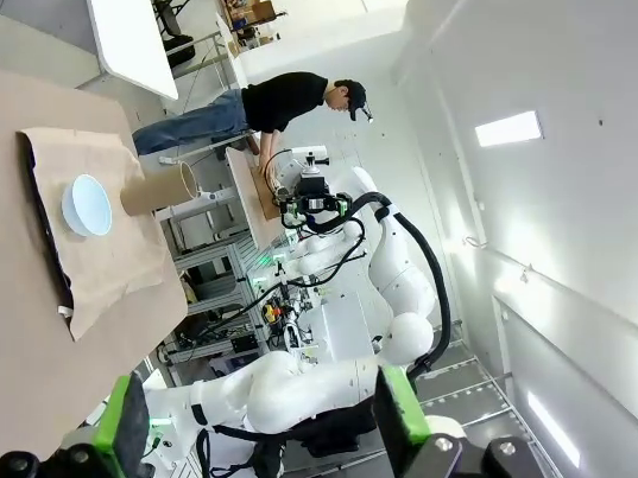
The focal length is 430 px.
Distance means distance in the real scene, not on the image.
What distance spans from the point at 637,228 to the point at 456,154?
101.63 inches

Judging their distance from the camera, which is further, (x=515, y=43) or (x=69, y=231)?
(x=515, y=43)

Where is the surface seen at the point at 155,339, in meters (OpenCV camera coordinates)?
(-0.354, 0.218, 0.870)

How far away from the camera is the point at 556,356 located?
287.4cm

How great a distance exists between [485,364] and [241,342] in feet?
11.521

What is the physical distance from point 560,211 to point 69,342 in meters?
2.671

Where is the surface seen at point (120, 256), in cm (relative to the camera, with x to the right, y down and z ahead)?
(-39.4, 3.4, 79.6)

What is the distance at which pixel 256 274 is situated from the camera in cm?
255.0

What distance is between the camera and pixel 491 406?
416.0 cm

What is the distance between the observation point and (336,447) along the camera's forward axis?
3.060 metres

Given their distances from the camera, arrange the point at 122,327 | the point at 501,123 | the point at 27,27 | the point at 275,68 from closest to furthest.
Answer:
the point at 122,327, the point at 27,27, the point at 501,123, the point at 275,68

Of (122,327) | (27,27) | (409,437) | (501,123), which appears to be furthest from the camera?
(501,123)

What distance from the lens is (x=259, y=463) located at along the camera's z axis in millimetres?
2220

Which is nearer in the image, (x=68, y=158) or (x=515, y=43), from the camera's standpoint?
(x=68, y=158)

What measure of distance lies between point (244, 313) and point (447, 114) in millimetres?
2799

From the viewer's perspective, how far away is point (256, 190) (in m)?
2.638

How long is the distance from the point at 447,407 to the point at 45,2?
16.980ft

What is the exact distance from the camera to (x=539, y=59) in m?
2.066

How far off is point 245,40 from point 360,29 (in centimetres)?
123.6

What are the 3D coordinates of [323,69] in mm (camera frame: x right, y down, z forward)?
(72, -1929, 4650)

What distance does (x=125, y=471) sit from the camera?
0.306ft

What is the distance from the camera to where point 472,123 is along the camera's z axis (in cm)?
345.3

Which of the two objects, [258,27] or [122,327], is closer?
[122,327]
